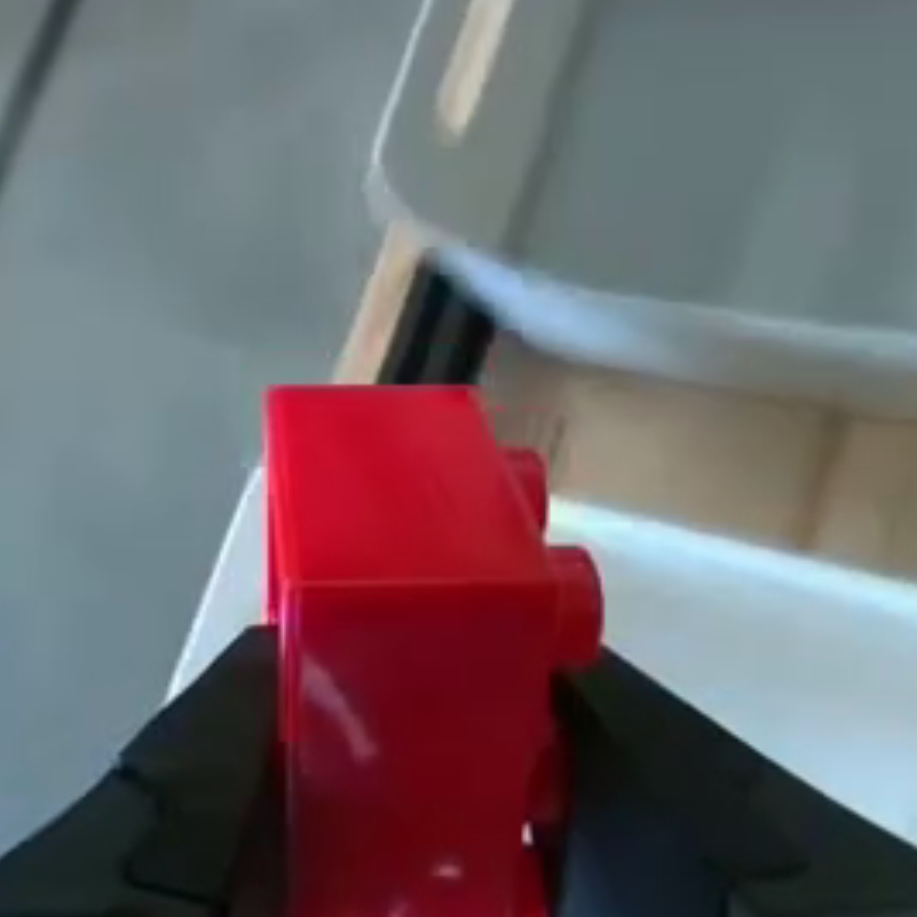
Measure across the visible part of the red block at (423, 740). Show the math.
Physical span ≈ 2.1 cm
Opposite edges: (280, 743), (555, 738)
Span in the image = √((555 - 280)² + (743 - 738)²) = 275 px
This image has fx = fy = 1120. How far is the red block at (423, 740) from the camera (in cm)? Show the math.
Depth = focal length · physical span / span in the image = 1120 · 2.1 / 275 = 8.6 cm
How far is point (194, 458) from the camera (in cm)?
126.4
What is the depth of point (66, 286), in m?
1.434
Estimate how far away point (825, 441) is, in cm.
26.1
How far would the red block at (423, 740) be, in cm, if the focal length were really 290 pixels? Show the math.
Depth = focal length · physical span / span in the image = 290 · 2.1 / 275 = 2.2 cm
